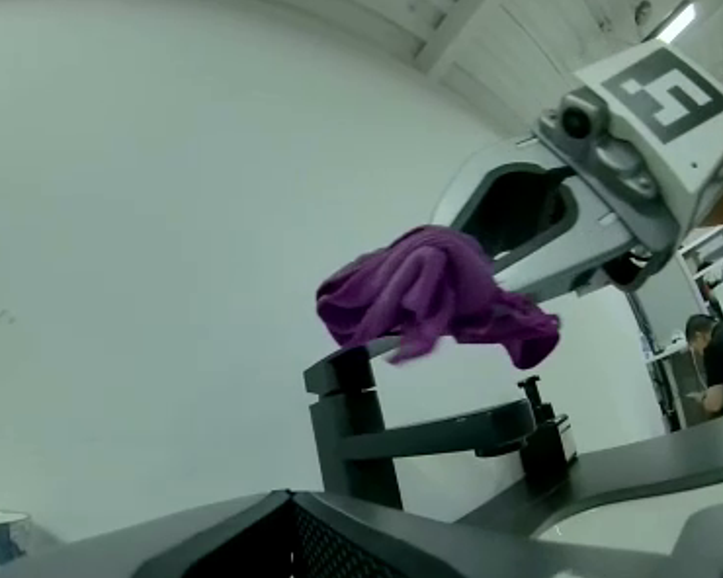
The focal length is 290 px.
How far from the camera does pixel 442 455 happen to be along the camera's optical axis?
307mm

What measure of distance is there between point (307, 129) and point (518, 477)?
66.9 centimetres

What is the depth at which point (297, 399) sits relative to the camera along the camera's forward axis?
0.815 feet

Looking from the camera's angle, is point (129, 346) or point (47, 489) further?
point (129, 346)

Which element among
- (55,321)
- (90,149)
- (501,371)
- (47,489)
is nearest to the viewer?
(47,489)

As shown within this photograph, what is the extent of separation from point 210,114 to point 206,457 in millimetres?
489

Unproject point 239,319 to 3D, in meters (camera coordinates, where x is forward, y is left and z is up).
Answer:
(0.258, 0.113, -0.026)

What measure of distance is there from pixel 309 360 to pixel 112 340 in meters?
0.180

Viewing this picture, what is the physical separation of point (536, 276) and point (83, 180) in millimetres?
410

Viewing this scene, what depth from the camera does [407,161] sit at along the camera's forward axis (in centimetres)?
68.5

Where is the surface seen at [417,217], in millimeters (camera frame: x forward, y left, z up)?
(552, -101, 129)

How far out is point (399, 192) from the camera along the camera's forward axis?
22.46 inches

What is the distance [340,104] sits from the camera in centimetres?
68.9

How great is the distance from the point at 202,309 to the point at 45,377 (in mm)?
146

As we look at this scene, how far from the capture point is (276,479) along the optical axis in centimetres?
19.9

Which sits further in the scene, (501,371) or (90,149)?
(501,371)

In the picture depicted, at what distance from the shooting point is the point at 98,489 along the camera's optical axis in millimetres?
121

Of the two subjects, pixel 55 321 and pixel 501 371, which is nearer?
pixel 55 321

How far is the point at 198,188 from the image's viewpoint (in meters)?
0.315

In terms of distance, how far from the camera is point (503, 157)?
0.177 m

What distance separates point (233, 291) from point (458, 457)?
1.049ft

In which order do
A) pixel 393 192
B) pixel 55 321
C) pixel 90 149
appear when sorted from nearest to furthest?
pixel 55 321, pixel 90 149, pixel 393 192

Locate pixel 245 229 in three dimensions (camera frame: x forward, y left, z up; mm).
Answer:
(319, 128, 71)
